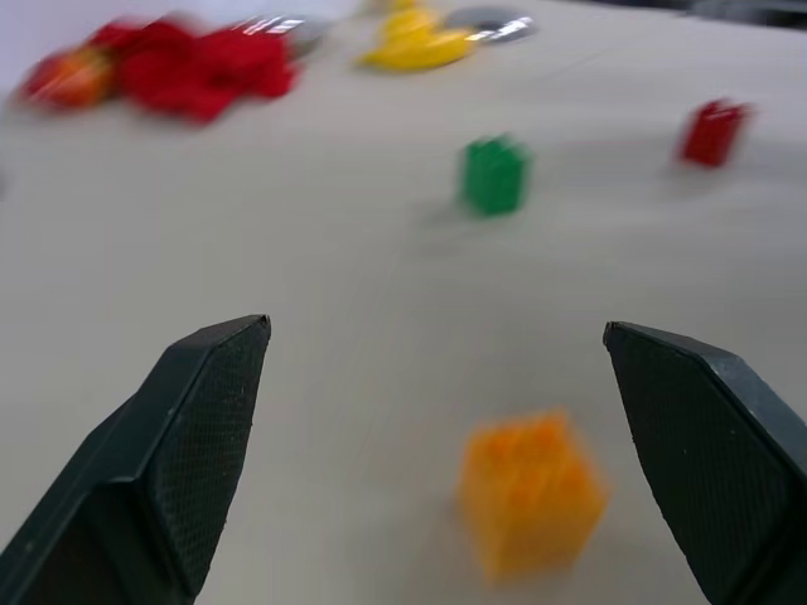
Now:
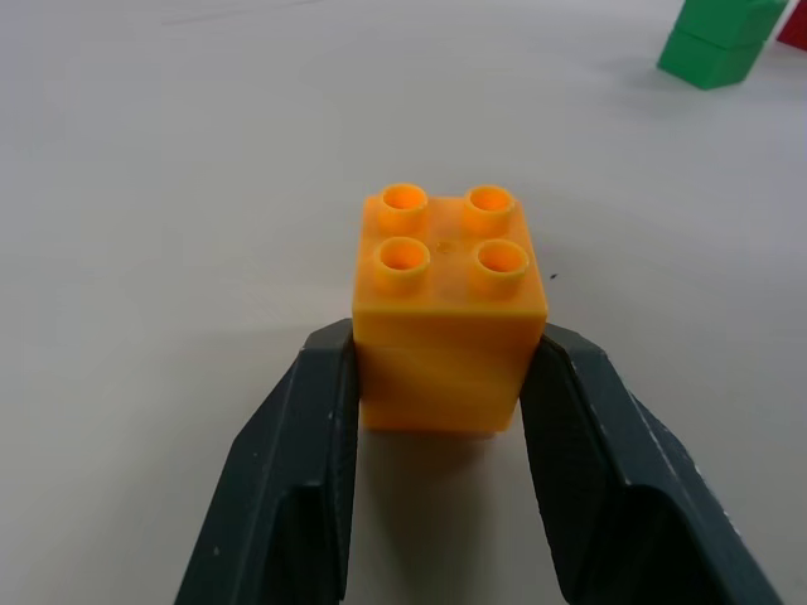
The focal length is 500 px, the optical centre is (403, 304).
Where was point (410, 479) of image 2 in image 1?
out of view
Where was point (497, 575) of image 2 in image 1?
out of view
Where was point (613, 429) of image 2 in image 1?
on the gripper
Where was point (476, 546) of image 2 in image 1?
out of view
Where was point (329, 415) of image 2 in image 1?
on the gripper
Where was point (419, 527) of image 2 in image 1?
out of view
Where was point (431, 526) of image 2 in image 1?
out of view
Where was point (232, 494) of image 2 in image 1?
on the gripper
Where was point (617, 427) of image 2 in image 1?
on the gripper
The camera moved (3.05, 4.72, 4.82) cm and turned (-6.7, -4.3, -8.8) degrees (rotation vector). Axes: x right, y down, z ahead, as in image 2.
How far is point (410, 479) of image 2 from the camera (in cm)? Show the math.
In image 1: out of view, so can't triangulate
Depth by eye: about 9.3 cm
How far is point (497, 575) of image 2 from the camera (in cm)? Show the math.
In image 1: out of view, so can't triangulate
Depth by eye: about 8.5 cm
